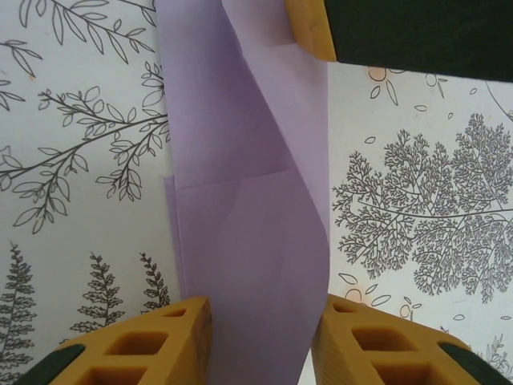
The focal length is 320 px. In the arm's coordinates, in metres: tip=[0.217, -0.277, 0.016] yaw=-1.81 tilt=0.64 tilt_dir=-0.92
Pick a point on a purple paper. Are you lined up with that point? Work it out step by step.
Purple paper: pixel (250, 233)
Where the gripper would land if it went straight down: (259, 310)
Offset right in the image ≈ -0.003 m
Offset up in the image ≈ 0.023 m
Image right, in the arm's axes = (cos(yaw), sin(yaw)) = (cos(-1.81), sin(-1.81)) = (-0.237, -0.972)
Image up, in the arm's axes = (-sin(yaw), cos(yaw)) = (0.972, -0.237)
Move = offset right × image right + offset up × image up = -0.003 × (-0.237, -0.972) + 0.023 × (0.972, -0.237) = (0.023, -0.003) m
Goal = tip + move = (0.217, -0.277) + (0.023, -0.003) = (0.240, -0.280) m
Distance to move = √(0.023² + (-0.003)²) = 0.023 m
Lined up (within 0.02 m)? 0.023 ≥ 0.02, so no
